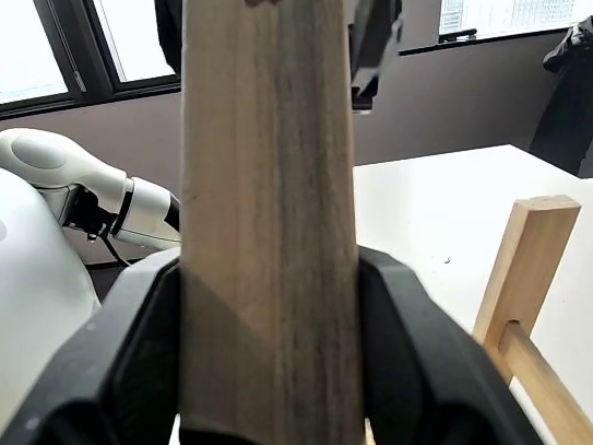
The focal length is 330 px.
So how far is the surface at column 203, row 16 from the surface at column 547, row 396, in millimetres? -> 279 millimetres.
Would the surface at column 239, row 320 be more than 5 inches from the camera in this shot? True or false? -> False.
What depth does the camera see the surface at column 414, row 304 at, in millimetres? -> 65 millimetres.
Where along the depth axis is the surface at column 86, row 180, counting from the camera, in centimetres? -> 32.6 centimetres.
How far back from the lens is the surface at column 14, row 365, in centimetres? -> 18.2 centimetres.
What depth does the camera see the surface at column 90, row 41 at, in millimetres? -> 1195 millimetres.
